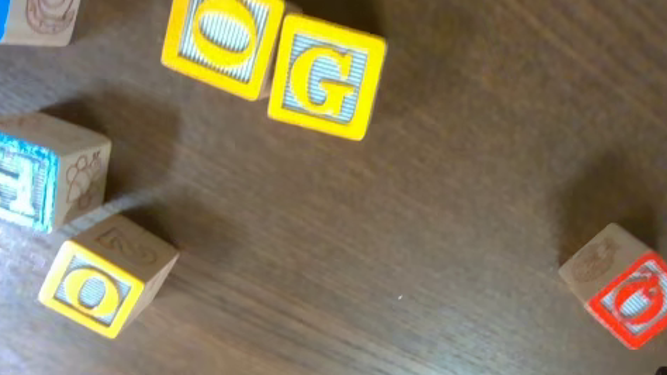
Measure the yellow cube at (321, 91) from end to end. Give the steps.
Physical span ≈ 3.2 cm
Edge pixels: (312, 129), (338, 25)
Span in the image = √((338 − 312)² + (129 − 25)²) = 107 px
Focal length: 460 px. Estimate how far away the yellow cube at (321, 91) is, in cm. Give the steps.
Depth = focal length × physical span ÷ span in the image = 460 × 3.2 ÷ 107 = 13.8 cm
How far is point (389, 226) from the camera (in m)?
0.192
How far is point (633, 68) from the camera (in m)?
0.169
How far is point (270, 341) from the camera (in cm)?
21.2
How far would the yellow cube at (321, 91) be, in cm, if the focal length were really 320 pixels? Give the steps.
Depth = focal length × physical span ÷ span in the image = 320 × 3.2 ÷ 107 = 9.6 cm
